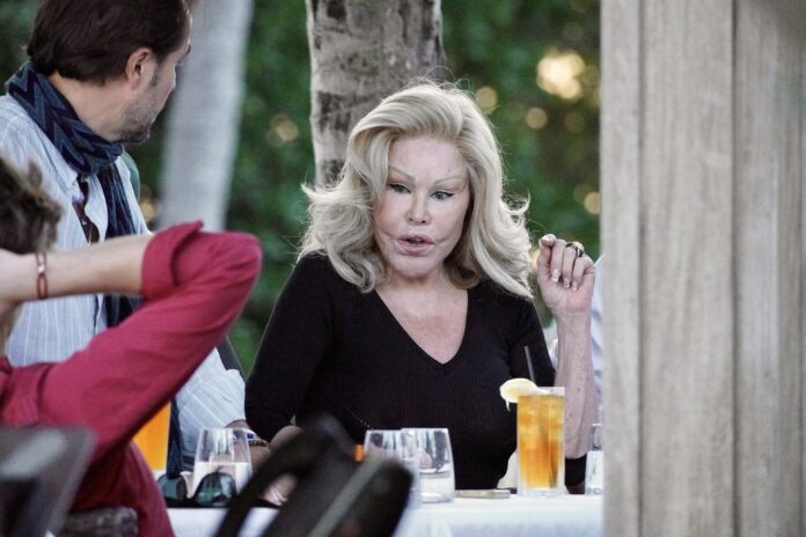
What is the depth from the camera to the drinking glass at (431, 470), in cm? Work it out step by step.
Edge pixels: (424, 428), (439, 502)
Physical size parallel to the image plane ≈ 14.6 cm
Apparent size = sqrt((439 - 424)^2 + (502 - 428)^2) = 76 px
Focal length ≈ 3420 px
Depth = focal length * physical size / apparent size = 3420 * 14.6 / 76 = 657.0 cm
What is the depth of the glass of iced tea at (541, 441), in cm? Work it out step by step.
Edge pixels: (540, 387), (541, 495)
Physical size parallel to the image plane ≈ 22.4 cm
Apparent size = sqrt((541 - 540)^2 + (495 - 387)^2) = 108 px
Depth = focal length * physical size / apparent size = 3420 * 22.4 / 108 = 709.3 cm
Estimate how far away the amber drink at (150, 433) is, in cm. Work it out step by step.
Edge pixels: (166, 404), (161, 471)
Physical size parallel to the image plane ≈ 14.0 cm
Apparent size = sqrt((166 - 161)^2 + (471 - 404)^2) = 67 px
Depth = focal length * physical size / apparent size = 3420 * 14.0 / 67 = 714.6 cm
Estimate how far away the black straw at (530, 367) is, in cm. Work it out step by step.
Edge pixels: (526, 345), (533, 383)
Physical size parallel to the image plane ≈ 9.7 cm
Apparent size = sqrt((533 - 526)^2 + (383 - 345)^2) = 39 px
Depth = focal length * physical size / apparent size = 3420 * 9.7 / 39 = 850.6 cm
